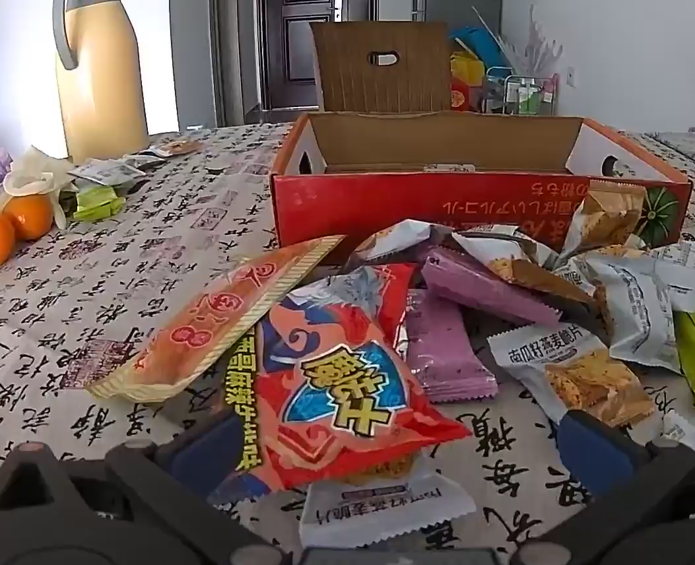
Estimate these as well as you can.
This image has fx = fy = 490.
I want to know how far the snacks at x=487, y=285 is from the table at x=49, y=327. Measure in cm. 29.3 cm
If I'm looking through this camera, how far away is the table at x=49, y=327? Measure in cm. 30.6 cm
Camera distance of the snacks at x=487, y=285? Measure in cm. 24.3 cm
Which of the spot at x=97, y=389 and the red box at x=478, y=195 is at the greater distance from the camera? the red box at x=478, y=195
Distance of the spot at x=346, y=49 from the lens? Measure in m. 1.215 m
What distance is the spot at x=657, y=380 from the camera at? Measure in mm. 232 mm
